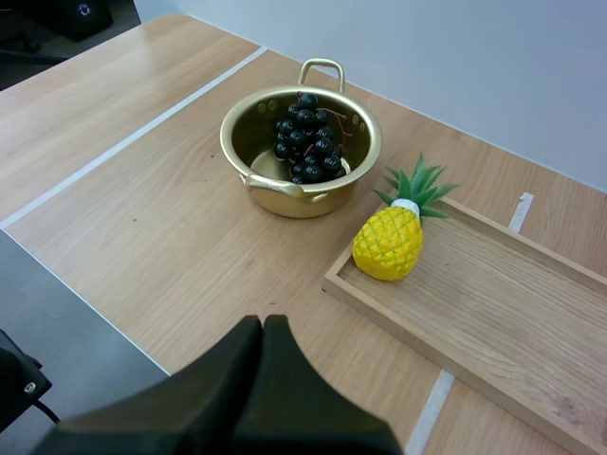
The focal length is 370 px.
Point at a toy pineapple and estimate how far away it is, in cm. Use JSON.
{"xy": [386, 248], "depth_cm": 30.9}
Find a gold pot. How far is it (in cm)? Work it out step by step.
Location: (248, 127)
Edge pixels: (270, 88), (342, 204)
Span in pixels = sqrt((342 - 270)^2 + (204 - 88)^2) = 137 px
Actual span ≈ 15.7 cm
Distance from the camera = focal length * actual span / span in pixels = 370 * 15.7 / 137 = 42.4 cm
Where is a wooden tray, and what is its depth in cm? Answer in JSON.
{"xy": [508, 315], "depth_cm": 33.6}
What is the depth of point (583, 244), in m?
0.397
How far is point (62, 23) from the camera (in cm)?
195.1
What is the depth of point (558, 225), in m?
0.410
